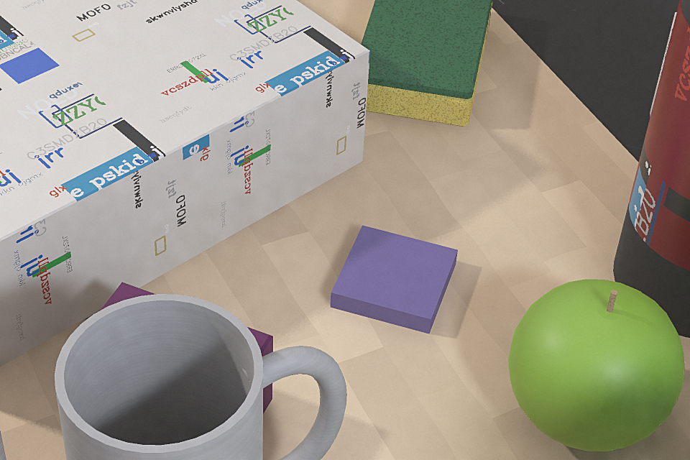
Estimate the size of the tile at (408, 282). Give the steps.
Actual size: about 4.8 cm
Edge pixels: (343, 264), (444, 292)
Size in the image = sqrt((444 - 343)^2 + (292 - 264)^2) = 105 px
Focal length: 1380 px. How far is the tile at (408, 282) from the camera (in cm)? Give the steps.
Distance = focal length * actual size / size in the image = 1380 * 4.8 / 105 = 63.1 cm
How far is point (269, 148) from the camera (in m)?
0.64
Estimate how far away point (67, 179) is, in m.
0.58
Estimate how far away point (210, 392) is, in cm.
50.7
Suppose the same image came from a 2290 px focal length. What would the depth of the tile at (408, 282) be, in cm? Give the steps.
Distance = focal length * actual size / size in the image = 2290 * 4.8 / 105 = 104.7 cm
